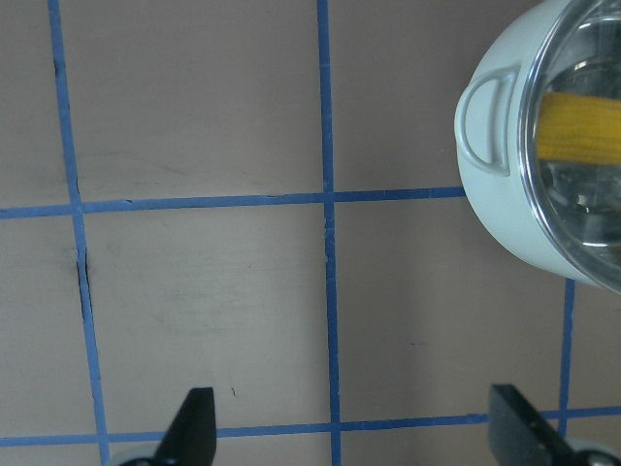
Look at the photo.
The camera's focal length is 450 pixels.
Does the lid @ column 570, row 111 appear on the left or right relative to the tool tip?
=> right
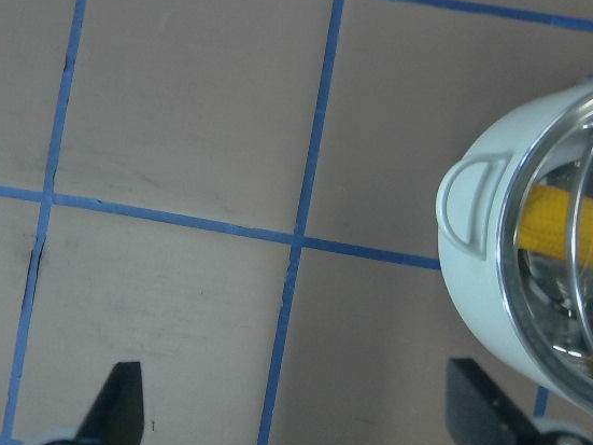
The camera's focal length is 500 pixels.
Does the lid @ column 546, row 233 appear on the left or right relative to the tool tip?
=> right
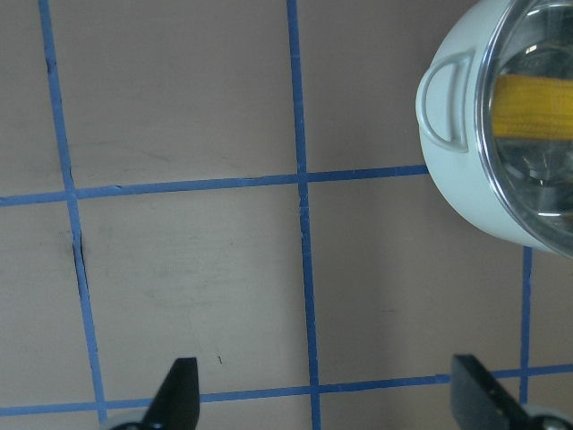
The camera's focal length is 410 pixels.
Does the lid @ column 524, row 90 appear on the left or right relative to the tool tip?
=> right
